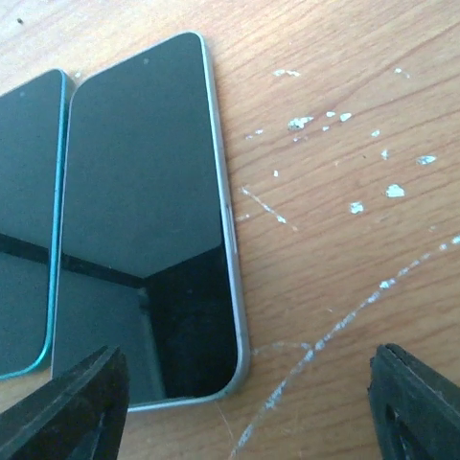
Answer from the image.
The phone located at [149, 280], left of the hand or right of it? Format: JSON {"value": "left"}
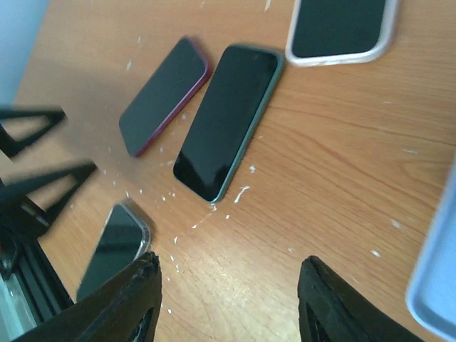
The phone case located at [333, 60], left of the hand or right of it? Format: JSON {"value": "right"}
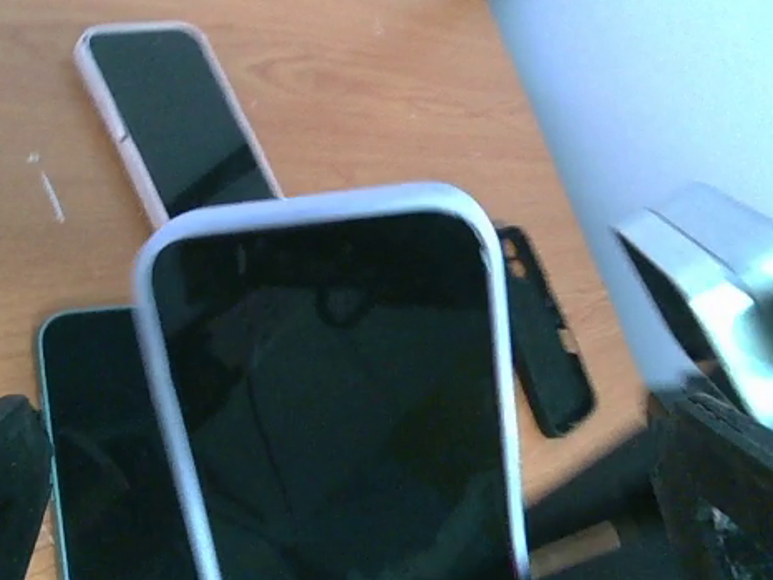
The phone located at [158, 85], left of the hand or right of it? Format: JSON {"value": "left"}
